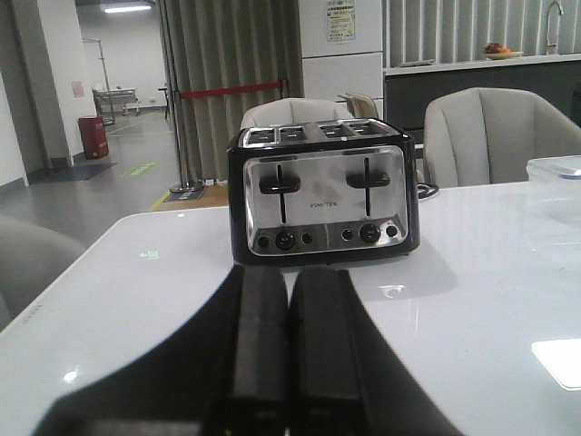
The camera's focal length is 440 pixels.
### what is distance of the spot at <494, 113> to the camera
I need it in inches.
55.3

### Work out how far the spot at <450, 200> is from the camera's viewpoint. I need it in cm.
86.9

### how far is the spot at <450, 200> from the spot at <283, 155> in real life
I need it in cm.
43.7

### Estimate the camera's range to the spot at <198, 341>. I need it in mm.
82

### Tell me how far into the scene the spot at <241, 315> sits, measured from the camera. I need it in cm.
9.4

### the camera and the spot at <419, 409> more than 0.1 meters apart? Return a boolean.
false

